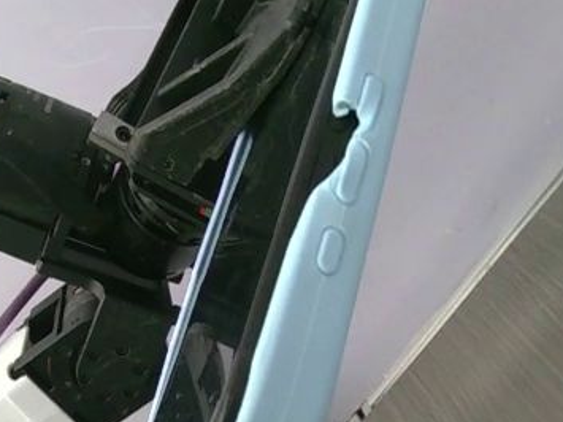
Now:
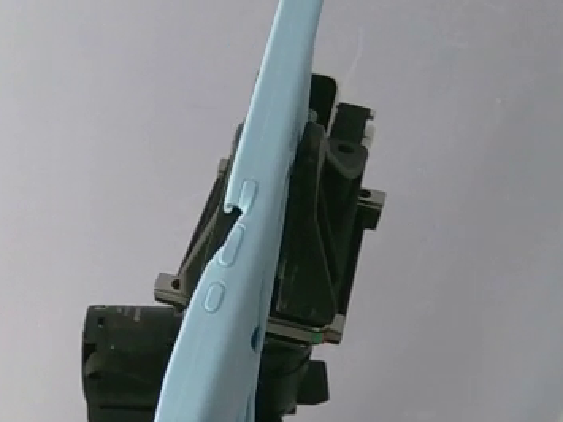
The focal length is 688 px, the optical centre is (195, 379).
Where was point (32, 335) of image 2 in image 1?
out of view
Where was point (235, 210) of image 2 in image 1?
moved
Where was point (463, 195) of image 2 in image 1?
hidden
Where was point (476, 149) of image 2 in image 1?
hidden
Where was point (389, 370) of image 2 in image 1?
hidden
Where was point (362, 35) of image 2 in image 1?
out of view
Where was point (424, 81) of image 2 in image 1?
out of view
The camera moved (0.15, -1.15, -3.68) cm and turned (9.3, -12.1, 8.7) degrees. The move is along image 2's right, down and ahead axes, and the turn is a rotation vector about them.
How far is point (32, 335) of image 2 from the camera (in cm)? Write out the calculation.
Same point in image 1: out of view, so can't triangulate
Depth by eye ≈ 69.4 cm
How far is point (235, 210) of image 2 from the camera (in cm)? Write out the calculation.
Same point in image 1: it moved, so can't triangulate
Depth by eye ≈ 16.5 cm
